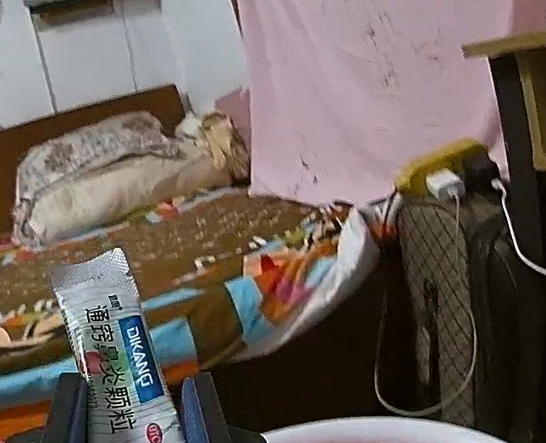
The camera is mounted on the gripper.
The spot at 467,68 is at a depth of 102.7 cm.
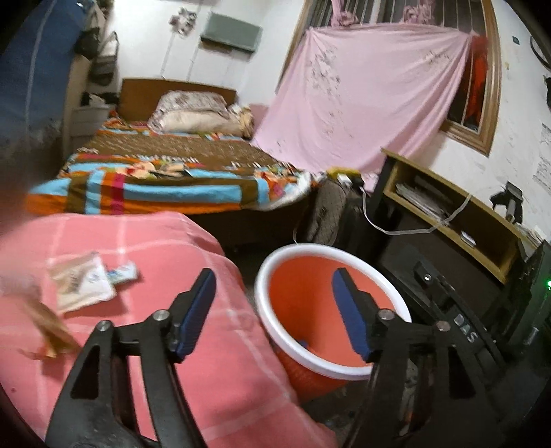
The spot at 277,230 is at a depth of 89.4 cm.
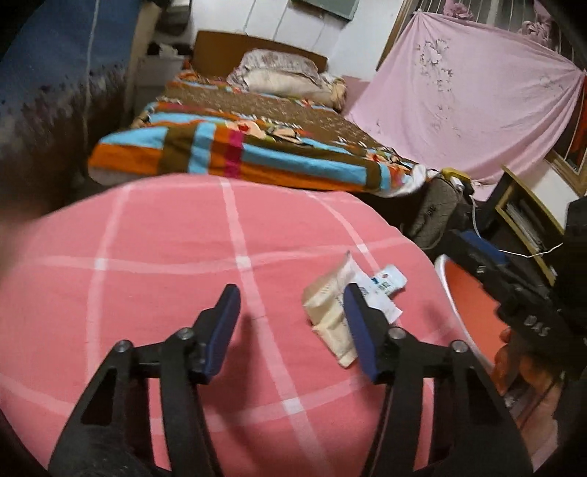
The spot at 332,330 is at a depth of 12.2 cm.
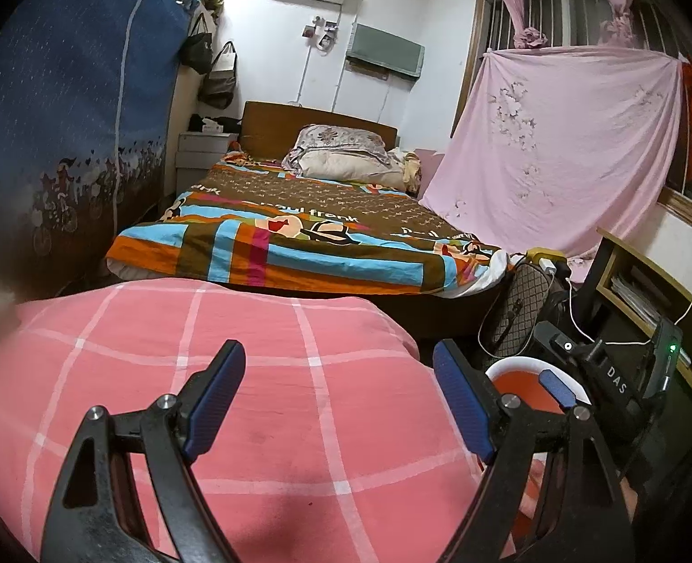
The spot at 101,299 is at a depth of 20.6 cm.
